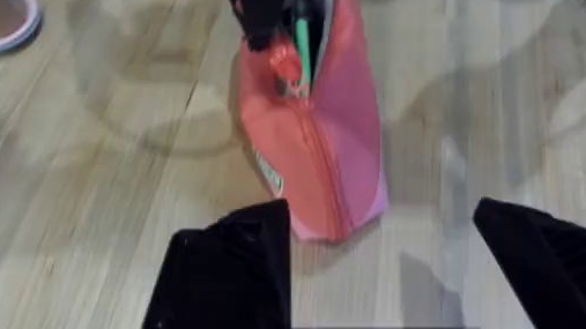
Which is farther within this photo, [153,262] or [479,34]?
[479,34]

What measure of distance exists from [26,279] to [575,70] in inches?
20.29

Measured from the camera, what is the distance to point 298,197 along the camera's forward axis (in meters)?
0.293

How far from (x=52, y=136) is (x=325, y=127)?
0.784 feet

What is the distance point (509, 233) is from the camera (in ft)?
0.536

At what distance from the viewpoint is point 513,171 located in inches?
14.36

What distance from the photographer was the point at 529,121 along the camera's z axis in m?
0.389

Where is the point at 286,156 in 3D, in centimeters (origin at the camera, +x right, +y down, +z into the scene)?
(-0.5, -0.5, 28.6)

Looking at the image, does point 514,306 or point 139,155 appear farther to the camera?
point 139,155

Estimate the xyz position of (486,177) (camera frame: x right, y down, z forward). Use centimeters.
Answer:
(16.4, 1.1, 36.0)

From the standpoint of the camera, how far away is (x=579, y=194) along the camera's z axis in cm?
35.8

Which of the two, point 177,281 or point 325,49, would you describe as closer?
point 177,281

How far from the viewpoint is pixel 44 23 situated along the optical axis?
0.411 m

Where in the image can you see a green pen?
[301, 32]

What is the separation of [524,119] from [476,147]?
0.192 feet

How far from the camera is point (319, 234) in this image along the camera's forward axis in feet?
0.982

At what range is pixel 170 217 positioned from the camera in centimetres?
32.8

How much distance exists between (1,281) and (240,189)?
0.607 feet
